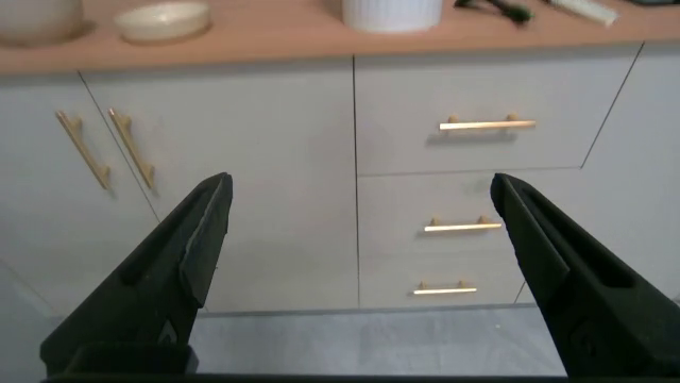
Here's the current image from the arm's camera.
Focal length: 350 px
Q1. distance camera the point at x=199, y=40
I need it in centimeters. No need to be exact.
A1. 46 cm

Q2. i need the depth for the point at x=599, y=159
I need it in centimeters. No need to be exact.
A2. 58 cm

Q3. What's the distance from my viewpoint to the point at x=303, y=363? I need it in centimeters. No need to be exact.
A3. 88 cm

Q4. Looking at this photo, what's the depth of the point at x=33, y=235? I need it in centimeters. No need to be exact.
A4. 70 cm

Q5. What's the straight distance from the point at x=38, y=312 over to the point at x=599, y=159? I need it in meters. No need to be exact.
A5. 1.29 m

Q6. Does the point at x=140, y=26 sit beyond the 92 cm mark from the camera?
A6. nope

